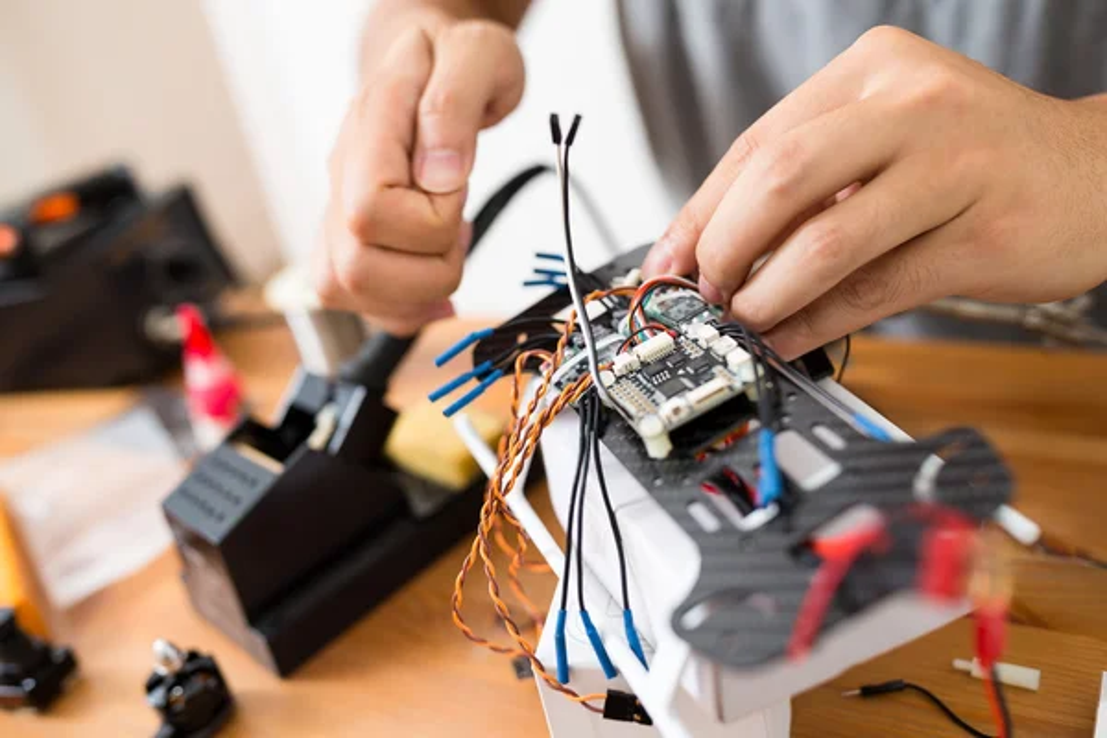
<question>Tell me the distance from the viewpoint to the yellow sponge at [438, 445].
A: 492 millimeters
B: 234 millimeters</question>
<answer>A</answer>
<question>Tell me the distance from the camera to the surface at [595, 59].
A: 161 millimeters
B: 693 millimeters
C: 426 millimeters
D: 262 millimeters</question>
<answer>B</answer>
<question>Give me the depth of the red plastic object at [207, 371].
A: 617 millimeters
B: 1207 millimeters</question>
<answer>A</answer>
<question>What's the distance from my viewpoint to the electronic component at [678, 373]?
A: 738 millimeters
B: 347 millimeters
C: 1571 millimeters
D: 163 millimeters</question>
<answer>B</answer>
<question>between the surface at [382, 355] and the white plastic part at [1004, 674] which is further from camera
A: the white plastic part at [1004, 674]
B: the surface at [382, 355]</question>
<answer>B</answer>
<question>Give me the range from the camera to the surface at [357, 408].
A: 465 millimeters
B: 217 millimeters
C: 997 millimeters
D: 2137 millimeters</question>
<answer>A</answer>
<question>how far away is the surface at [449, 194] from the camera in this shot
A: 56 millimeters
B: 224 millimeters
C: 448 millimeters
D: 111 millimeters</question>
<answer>C</answer>
